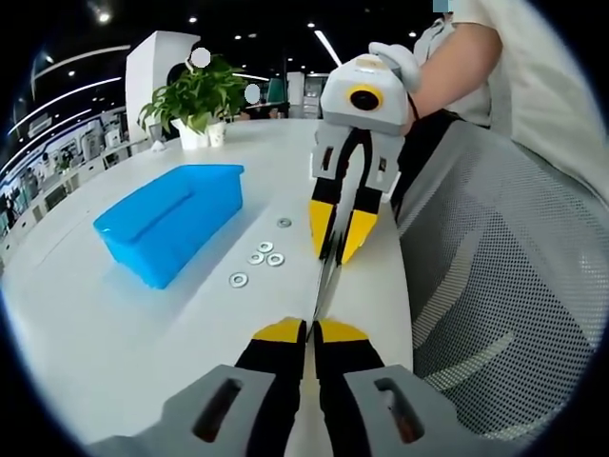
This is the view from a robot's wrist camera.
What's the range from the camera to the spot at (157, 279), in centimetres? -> 12.5 centimeters
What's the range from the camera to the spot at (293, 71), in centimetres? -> 387.0 centimeters
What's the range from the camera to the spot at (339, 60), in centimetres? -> 333.8 centimeters
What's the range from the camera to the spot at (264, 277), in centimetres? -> 15.6 centimeters
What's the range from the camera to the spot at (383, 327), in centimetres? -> 12.2 centimeters
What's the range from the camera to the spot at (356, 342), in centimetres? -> 8.0 centimeters
